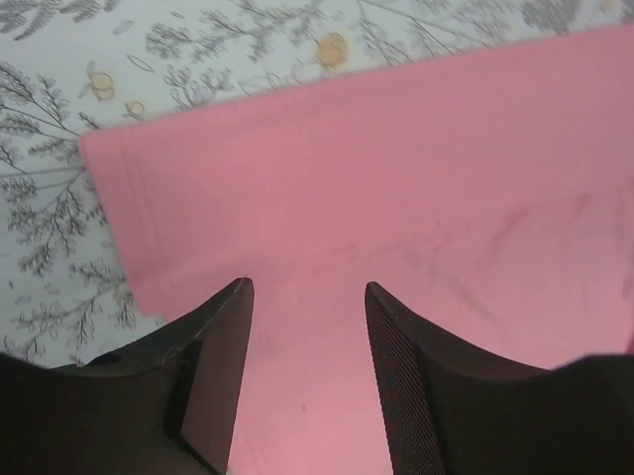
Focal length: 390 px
Input: Is the target, the fabric at pixel <466, 182>, left or right of where the fingers are?
Output: Right
Input: How far off is the fabric at pixel <466, 182> from whoever took this picture?
Output: 11 inches
